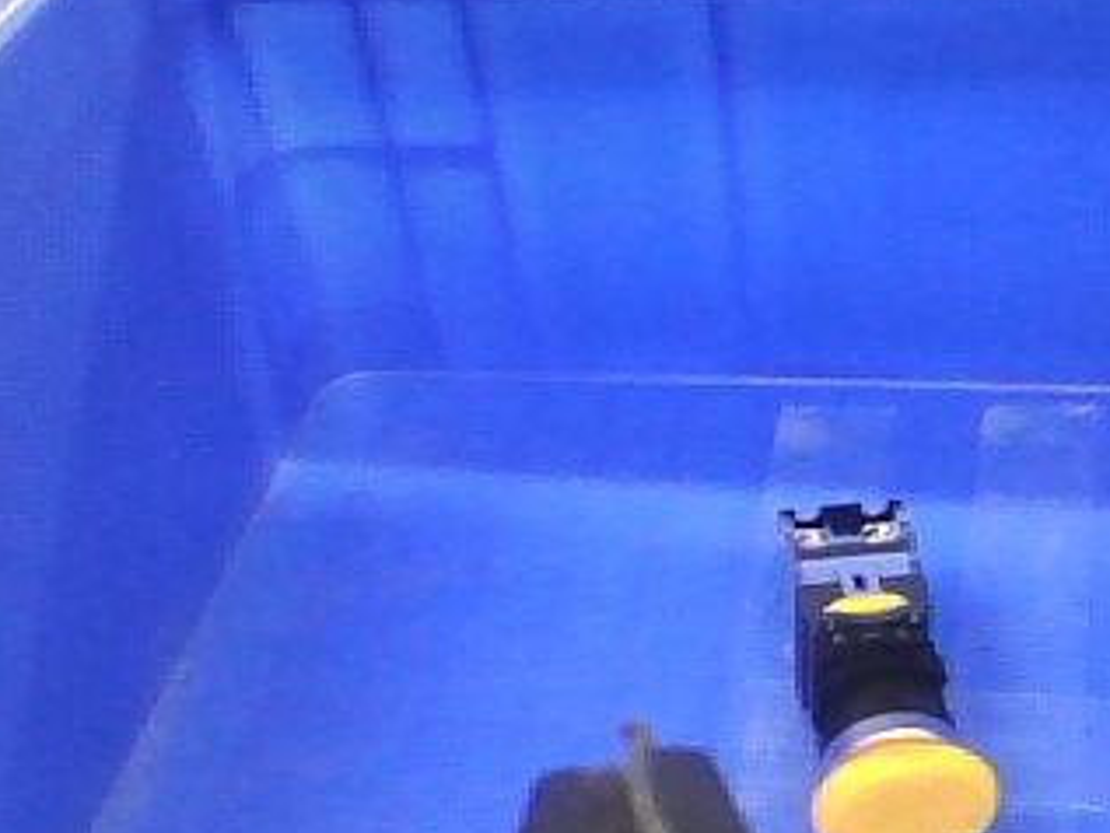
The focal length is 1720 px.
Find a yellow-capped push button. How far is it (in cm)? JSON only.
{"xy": [912, 799], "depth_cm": 36.6}
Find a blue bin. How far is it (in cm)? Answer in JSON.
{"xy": [274, 397], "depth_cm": 48.7}
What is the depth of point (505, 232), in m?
0.470
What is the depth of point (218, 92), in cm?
44.4
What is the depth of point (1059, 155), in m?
0.422
